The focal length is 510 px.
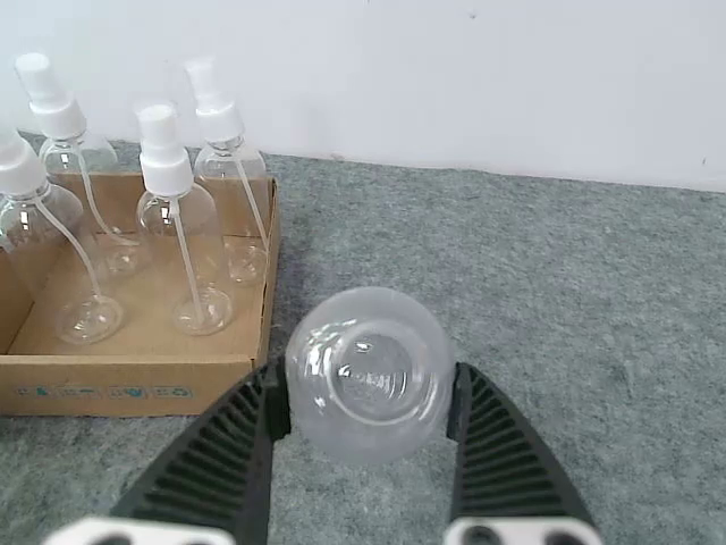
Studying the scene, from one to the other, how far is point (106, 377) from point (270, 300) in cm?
10.1

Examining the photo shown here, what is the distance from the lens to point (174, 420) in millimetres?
281

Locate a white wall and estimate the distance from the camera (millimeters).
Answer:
(454, 80), 416 millimeters

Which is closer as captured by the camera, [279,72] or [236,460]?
[236,460]

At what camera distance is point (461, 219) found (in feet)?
1.361

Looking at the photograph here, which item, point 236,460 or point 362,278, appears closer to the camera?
point 236,460

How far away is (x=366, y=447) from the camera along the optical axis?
0.127 meters

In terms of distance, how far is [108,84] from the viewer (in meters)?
0.438

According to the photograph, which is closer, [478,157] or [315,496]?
[315,496]

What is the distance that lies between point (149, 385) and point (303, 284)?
4.99 inches

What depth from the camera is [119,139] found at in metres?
0.474

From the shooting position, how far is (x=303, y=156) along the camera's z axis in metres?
0.471

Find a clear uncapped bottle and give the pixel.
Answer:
(370,370)

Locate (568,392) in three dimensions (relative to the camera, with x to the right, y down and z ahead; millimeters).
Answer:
(117, 71, 307)

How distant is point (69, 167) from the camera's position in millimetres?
297

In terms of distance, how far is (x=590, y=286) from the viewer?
1.211ft

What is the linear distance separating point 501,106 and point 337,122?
0.141 m

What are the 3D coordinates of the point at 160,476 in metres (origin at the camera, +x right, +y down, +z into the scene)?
(-0.035, 0.034, 0.085)
